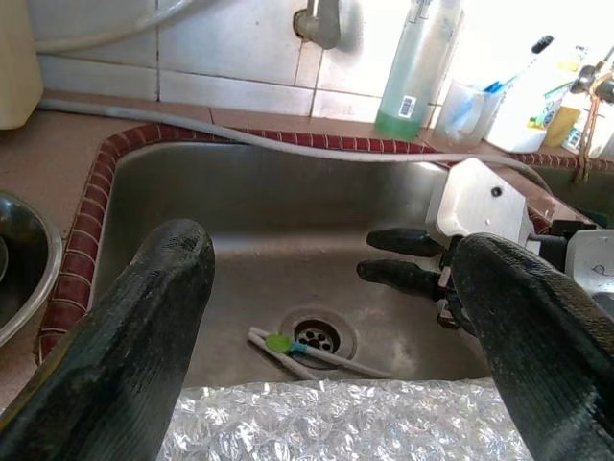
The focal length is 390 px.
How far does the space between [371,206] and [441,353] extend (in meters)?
0.21

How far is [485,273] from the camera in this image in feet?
0.29

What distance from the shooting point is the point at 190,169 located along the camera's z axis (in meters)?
0.41

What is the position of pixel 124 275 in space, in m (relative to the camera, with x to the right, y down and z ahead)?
(-0.035, 0.009, 0.073)

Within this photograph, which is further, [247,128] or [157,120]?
[247,128]

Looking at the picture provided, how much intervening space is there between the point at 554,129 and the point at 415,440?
689mm

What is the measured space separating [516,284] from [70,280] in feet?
0.71

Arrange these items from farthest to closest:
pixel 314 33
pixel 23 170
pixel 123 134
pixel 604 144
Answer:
pixel 604 144 > pixel 314 33 > pixel 123 134 > pixel 23 170

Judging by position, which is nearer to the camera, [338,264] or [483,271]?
[483,271]

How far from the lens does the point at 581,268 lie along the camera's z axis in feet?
0.69

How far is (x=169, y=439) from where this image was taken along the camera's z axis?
0.11 metres

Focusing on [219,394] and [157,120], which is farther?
[157,120]

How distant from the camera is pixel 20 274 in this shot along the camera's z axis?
18.0 centimetres

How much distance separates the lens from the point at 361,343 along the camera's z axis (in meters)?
0.43

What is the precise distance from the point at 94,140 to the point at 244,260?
0.22 metres

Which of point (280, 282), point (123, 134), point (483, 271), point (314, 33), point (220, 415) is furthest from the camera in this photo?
point (280, 282)

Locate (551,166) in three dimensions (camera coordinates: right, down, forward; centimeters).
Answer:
(38.6, -9.7, 60.8)

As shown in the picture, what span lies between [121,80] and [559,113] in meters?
0.67

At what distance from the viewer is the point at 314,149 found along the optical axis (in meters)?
0.45

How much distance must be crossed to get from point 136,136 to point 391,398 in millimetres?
344

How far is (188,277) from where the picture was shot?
80 mm

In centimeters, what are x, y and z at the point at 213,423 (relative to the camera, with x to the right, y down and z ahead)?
(-2.9, 6.0, 11.8)

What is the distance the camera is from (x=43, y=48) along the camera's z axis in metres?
0.39
